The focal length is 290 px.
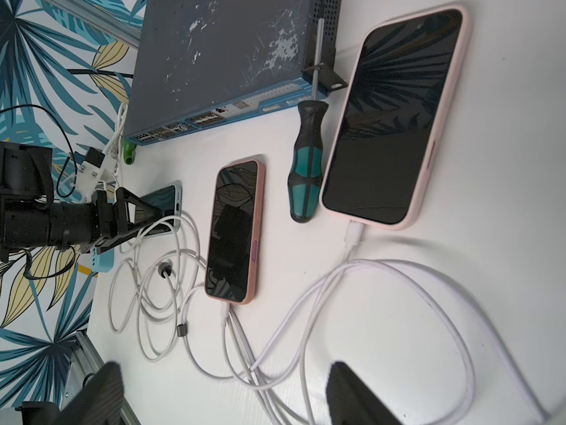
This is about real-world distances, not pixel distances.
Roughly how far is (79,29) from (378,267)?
2.667 ft

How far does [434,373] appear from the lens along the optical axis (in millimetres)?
212

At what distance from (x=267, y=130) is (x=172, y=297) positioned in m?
0.258

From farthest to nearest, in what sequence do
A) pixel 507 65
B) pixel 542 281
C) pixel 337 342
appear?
pixel 337 342, pixel 507 65, pixel 542 281

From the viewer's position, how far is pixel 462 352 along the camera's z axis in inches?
8.08

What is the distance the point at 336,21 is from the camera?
300mm

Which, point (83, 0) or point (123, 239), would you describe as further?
point (83, 0)

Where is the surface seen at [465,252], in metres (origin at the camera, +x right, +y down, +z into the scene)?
(0.110, 0.023, 0.212)

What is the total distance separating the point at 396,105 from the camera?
0.798 ft

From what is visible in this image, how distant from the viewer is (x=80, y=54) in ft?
2.055

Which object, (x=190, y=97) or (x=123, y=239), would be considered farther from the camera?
(x=190, y=97)

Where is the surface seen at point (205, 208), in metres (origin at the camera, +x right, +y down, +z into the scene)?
(-0.109, -0.006, 0.394)

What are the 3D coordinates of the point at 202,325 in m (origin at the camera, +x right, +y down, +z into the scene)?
(-0.103, 0.133, 0.360)

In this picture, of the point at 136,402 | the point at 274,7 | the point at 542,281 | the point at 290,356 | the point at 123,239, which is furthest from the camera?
the point at 136,402

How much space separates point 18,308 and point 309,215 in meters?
0.714

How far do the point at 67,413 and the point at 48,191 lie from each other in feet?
0.965

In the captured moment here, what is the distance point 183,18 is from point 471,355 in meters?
0.509

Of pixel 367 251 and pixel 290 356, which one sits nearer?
pixel 367 251

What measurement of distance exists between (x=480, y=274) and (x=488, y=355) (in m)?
0.042

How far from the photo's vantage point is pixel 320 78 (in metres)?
0.274

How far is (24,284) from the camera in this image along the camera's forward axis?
0.570 m

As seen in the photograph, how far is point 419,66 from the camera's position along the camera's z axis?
0.238 m

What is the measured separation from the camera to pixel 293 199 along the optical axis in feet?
0.891
